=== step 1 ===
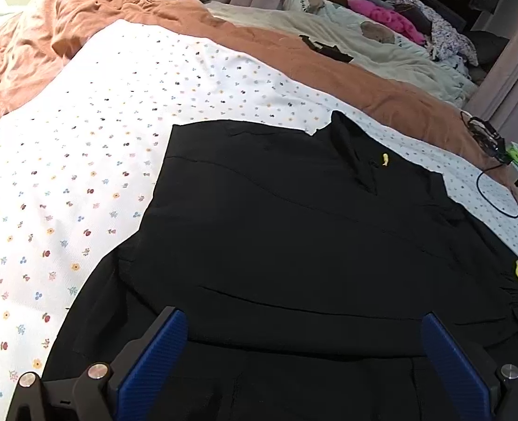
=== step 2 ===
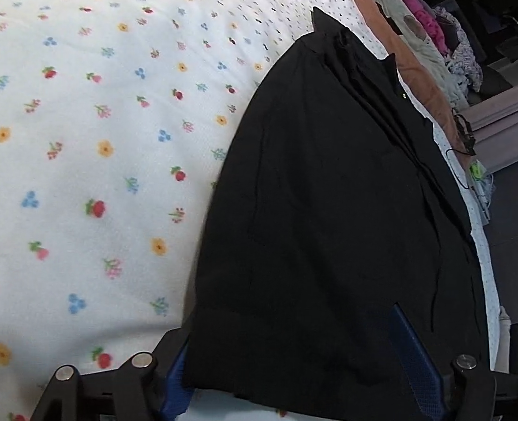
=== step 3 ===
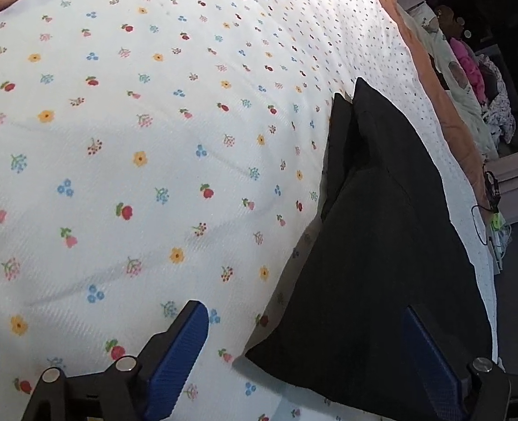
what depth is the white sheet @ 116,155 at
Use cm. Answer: Around 11.5 centimetres.
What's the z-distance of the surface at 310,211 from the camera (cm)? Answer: About 19.6 centimetres.
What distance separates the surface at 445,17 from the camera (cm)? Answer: Somewhere near 123.1 centimetres.
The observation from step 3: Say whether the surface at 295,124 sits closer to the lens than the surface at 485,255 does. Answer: yep
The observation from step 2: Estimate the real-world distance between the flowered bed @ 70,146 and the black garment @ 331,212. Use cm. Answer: ~15.0 centimetres
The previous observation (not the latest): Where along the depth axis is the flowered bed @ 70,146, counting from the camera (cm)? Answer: That's 9.4 centimetres.
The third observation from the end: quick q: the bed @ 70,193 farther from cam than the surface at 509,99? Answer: nope
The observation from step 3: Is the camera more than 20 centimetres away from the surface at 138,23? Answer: nope
